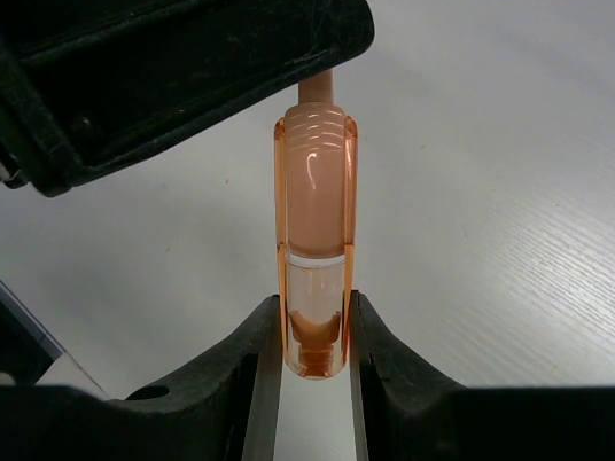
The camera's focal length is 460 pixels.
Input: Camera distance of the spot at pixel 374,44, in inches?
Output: 12.6in
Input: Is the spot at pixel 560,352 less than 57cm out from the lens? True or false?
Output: true
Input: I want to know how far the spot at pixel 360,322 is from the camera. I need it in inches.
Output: 4.5in
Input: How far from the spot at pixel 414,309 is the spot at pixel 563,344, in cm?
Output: 8.4cm
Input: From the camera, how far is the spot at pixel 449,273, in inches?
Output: 10.5in
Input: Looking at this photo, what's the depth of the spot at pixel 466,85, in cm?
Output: 29.5cm
